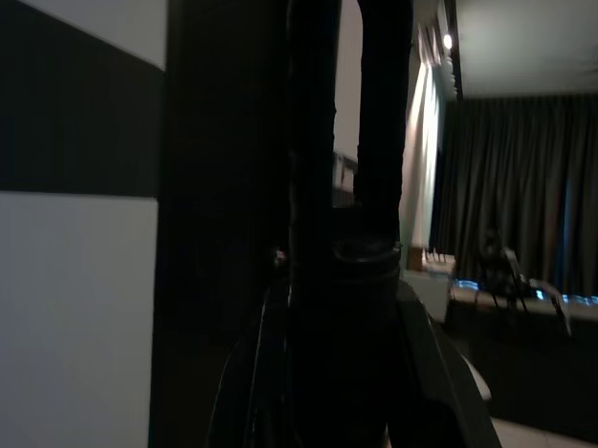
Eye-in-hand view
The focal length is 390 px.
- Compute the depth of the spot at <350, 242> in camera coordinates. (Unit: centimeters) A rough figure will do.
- 7 cm
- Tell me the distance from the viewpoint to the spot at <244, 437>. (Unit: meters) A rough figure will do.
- 0.06 m
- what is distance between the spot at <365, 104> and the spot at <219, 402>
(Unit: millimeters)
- 58 mm
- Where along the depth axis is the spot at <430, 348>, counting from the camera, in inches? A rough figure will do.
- 3 in
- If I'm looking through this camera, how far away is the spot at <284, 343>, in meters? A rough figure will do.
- 0.07 m
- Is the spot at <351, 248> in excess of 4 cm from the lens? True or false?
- true
